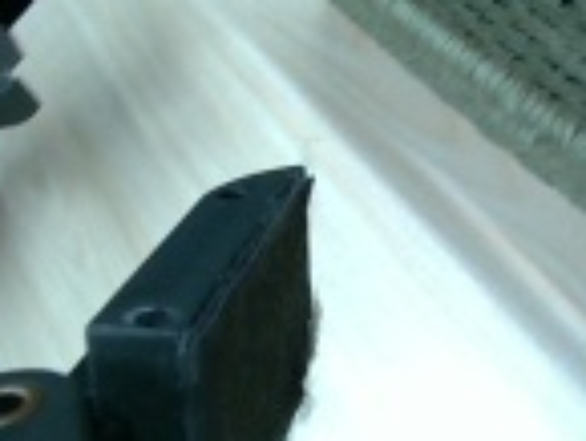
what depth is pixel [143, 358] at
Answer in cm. Roughly 7.1 centimetres.
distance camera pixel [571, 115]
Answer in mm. Depth: 302 millimetres.
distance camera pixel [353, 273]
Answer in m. Somewhere near 0.348 metres.
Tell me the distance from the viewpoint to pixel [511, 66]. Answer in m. Looks like 0.327 metres.
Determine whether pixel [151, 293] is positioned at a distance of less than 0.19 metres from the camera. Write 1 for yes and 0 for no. 1
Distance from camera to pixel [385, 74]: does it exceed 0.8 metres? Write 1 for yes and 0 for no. 0
